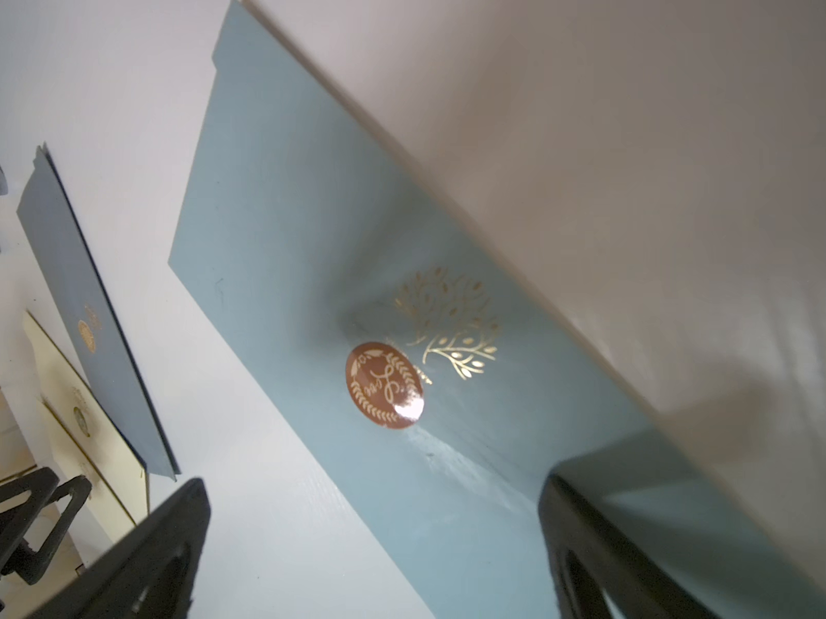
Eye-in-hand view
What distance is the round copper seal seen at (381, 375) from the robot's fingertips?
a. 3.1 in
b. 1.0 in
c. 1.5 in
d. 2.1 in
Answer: c
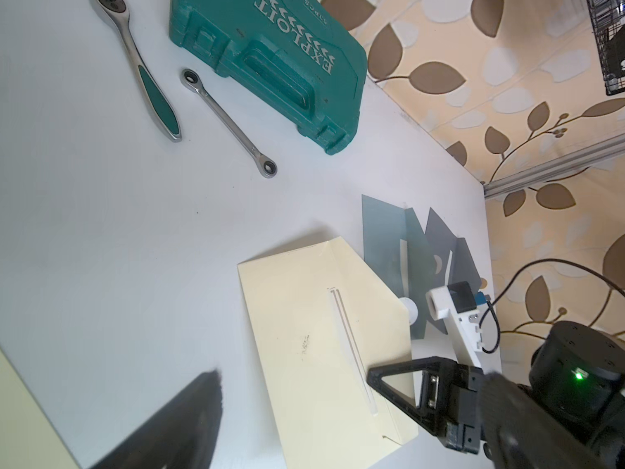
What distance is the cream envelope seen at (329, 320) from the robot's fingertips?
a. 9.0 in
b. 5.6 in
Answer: a
